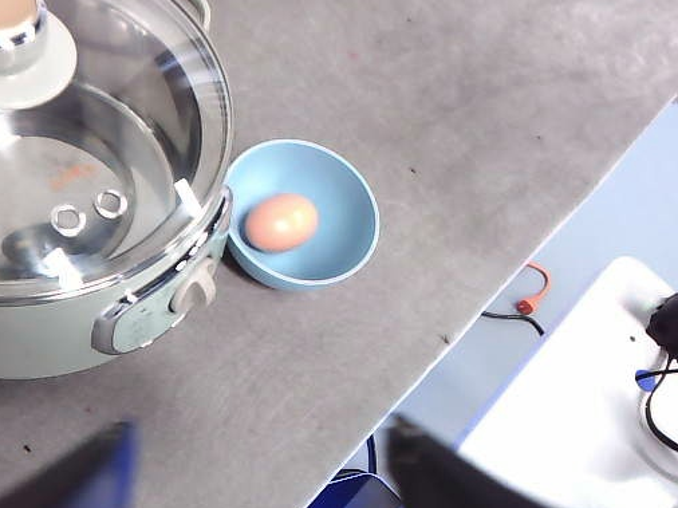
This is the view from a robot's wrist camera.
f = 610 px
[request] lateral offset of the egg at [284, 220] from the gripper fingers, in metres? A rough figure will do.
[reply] It comes to 0.02 m right.
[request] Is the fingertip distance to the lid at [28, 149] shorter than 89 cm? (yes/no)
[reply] yes
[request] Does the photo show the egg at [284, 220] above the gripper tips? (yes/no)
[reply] Yes.
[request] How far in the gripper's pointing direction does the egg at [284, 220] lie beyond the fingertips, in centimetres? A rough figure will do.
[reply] 33 cm along the approach axis.
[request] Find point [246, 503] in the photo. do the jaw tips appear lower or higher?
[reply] The jaw tips are higher in the photo.
